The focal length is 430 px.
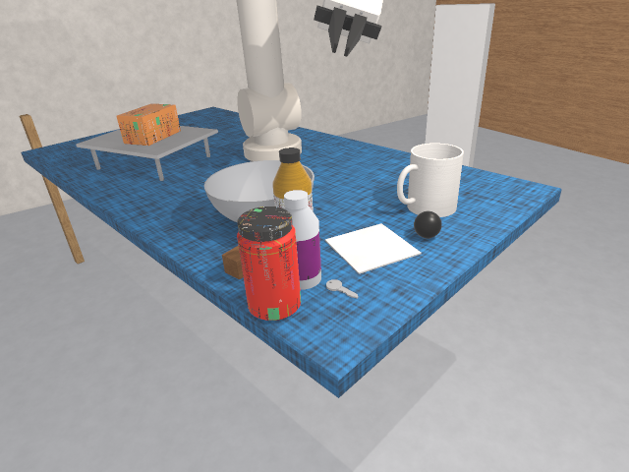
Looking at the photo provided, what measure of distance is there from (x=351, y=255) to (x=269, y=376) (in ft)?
3.692

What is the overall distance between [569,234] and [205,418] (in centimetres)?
212.4

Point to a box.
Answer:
[148, 124]

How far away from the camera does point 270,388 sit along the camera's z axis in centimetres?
157.7

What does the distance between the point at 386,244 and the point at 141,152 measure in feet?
1.896

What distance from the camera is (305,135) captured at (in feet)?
3.953

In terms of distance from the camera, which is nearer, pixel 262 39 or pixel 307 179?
pixel 307 179

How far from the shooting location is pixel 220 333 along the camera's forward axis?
6.058 ft

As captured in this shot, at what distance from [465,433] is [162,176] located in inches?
47.17

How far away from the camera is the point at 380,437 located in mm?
1386

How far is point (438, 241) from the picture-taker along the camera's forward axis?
0.673m

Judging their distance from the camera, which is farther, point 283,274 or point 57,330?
point 57,330

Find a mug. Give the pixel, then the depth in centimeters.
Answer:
(432, 179), 71.0 centimeters

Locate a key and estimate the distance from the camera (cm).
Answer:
(339, 287), 57.6 cm

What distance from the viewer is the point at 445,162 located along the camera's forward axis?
2.275 ft

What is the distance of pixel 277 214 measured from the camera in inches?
19.47

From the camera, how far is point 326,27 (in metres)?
0.729

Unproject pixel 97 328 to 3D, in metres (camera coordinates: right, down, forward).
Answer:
(-0.959, 0.411, 1.913)

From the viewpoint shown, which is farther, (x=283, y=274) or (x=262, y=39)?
(x=262, y=39)

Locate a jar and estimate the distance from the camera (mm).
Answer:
(269,262), 481 mm

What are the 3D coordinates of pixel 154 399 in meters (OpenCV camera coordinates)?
(-0.576, 0.591, 1.560)
